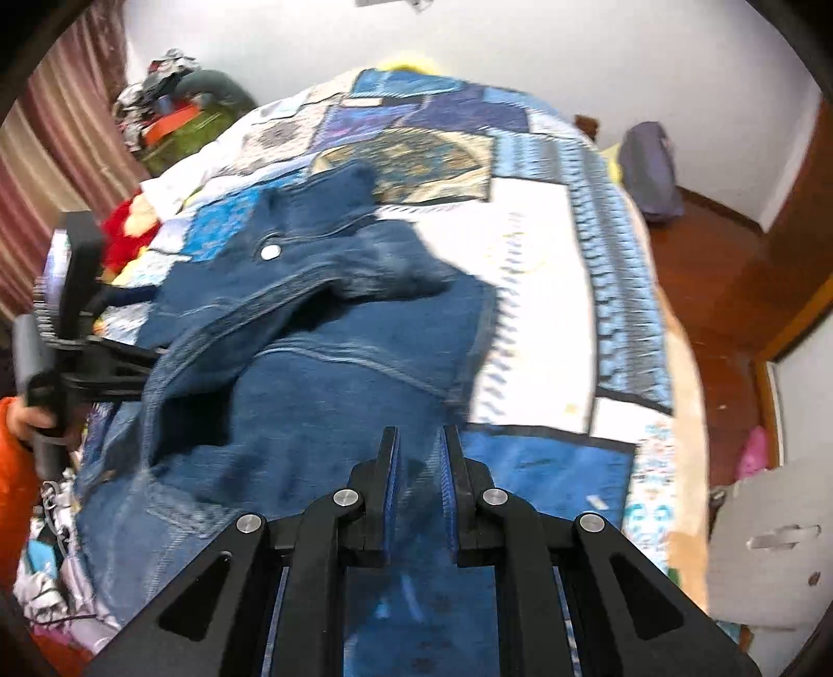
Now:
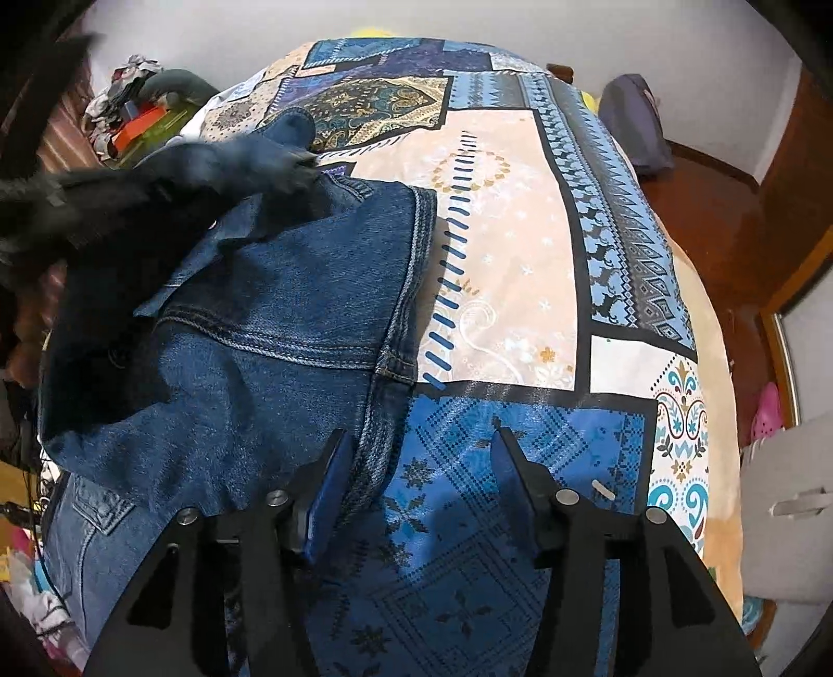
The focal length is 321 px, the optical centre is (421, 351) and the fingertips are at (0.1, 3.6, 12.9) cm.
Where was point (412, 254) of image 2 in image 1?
[478, 329]
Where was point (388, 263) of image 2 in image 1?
[460, 332]
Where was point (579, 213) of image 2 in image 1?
[598, 300]
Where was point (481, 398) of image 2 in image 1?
[521, 435]
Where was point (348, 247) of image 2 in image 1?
[431, 312]
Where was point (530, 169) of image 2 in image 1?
[564, 255]
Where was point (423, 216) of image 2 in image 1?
[487, 303]
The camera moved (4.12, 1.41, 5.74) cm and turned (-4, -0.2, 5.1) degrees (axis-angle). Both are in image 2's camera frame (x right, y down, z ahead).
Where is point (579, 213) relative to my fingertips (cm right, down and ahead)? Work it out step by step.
Same point in image 1: (598, 300)
Lens distortion: too large to triangulate
Depth by eye ≈ 16.0 cm
Right of the camera ≈ 9.4 cm
Down from the camera ≈ -8.1 cm
Offset = (right, down, depth) - fingertips = (9.4, -8.1, 16.0) - (0.1, 3.6, 12.9) = (9.3, -11.7, 3.1) cm
Between the fingers? no
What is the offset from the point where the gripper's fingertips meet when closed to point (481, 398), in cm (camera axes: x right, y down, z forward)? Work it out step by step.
Same point in image 1: (521, 435)
Lens distortion: too large to triangulate
Depth by eye ≈ 13.1 cm
Right of the camera = (x - centre x) * depth / focal length = (481 - 421) * 13.1 / 321 = 2.4 cm
Down from the camera = (y - centre y) * depth / focal length = (398 - 351) * 13.1 / 321 = 1.9 cm
Offset = (right, down, depth) - fingertips = (2.4, 1.9, 13.1) - (0.1, 3.6, 12.9) = (2.3, -1.7, 0.2) cm
Between the fingers? maybe
